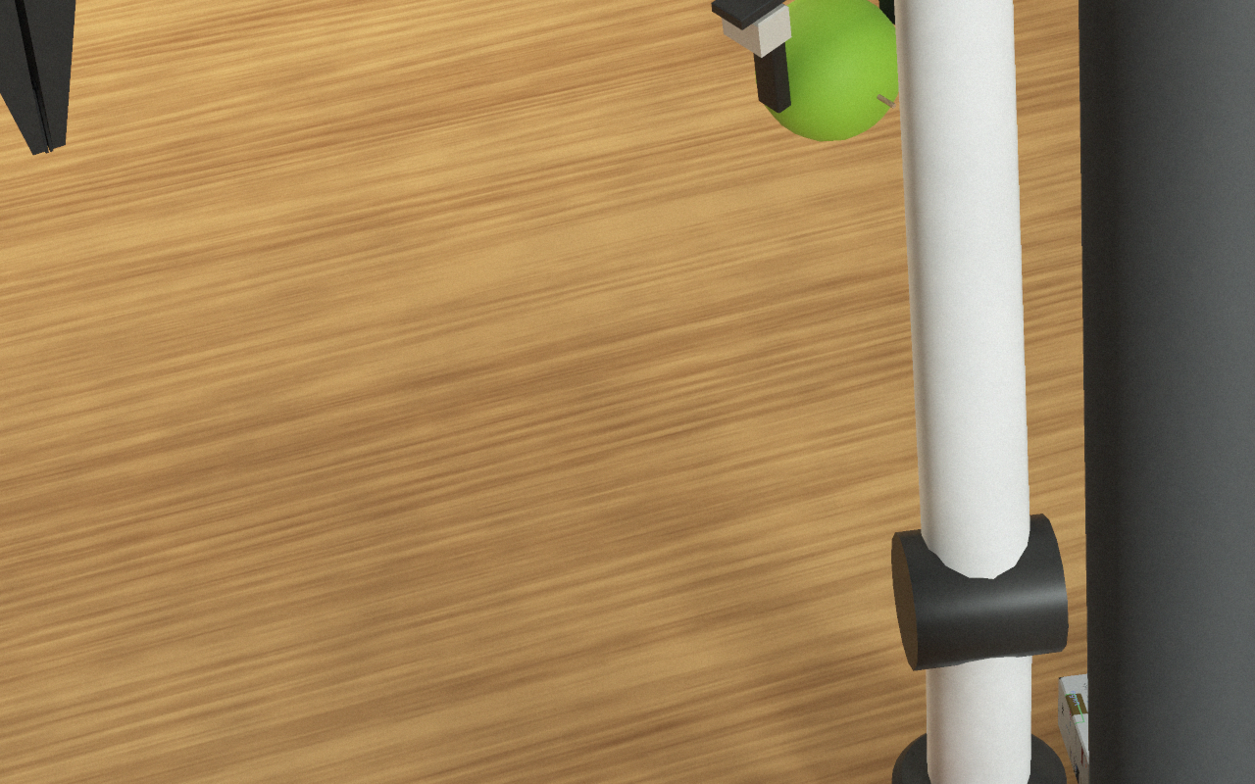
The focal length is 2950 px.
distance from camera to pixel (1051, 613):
114 centimeters
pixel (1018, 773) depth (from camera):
120 centimeters
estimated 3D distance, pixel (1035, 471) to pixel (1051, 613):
31 centimeters
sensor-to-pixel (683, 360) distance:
154 centimeters
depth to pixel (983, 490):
112 centimeters
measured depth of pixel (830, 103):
136 centimeters
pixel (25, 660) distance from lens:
138 centimeters
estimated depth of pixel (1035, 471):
144 centimeters
